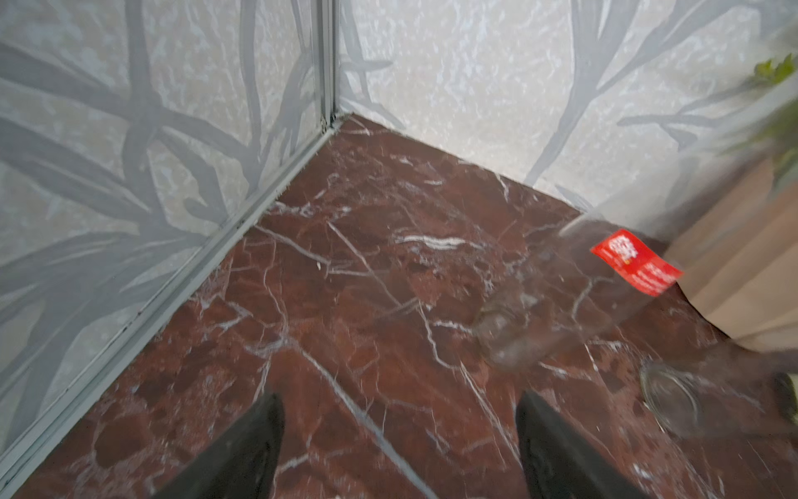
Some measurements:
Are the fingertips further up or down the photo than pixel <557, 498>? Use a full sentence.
In the photo, the fingertips appear further up.

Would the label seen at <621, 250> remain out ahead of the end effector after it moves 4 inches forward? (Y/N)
N

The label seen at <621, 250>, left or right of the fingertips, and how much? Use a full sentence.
Seen from the wrist camera, the label seen at <621, 250> is offset from the fingertips by 13 centimetres to the right.

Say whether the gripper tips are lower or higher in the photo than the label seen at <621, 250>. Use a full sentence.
The gripper tips are lower in the photo.

